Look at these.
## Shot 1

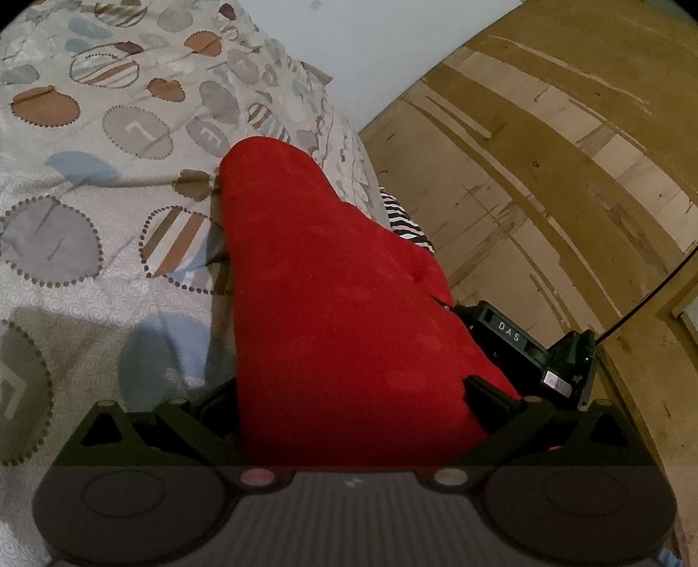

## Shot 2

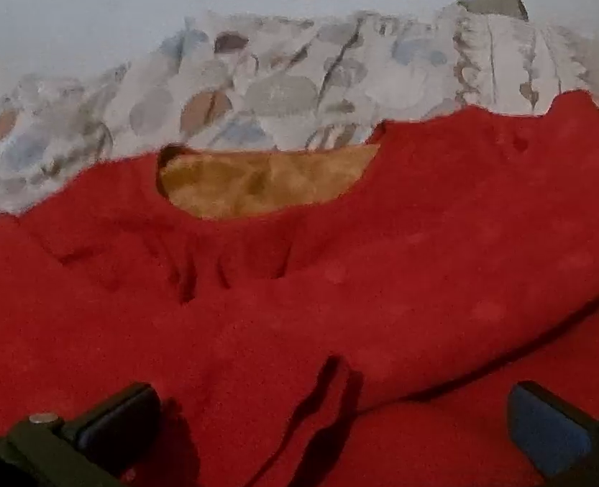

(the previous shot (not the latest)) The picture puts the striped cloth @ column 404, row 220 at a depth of 738 mm.
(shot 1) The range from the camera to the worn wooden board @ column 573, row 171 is 726 mm.
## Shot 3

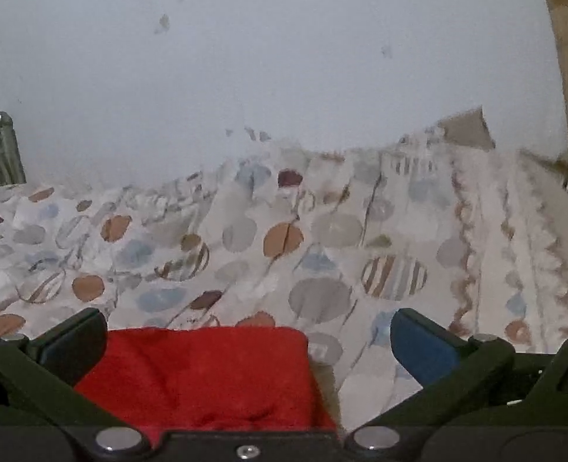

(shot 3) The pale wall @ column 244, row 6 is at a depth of 1389 mm.
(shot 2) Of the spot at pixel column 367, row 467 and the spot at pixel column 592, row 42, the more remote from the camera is the spot at pixel column 592, row 42.
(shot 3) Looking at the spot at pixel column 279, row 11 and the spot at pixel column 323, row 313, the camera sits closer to the spot at pixel column 323, row 313.
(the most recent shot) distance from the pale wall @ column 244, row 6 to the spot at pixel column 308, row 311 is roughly 1271 mm
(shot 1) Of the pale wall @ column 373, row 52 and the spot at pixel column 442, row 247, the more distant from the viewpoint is the pale wall @ column 373, row 52.
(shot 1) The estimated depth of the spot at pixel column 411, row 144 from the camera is 1210 mm.
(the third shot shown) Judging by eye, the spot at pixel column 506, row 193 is 582 mm from the camera.
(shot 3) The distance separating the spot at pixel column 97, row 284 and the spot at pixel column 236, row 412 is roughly 427 mm.
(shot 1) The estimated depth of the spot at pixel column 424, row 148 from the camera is 1155 mm.
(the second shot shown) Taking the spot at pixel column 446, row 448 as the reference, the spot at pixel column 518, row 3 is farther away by 881 mm.
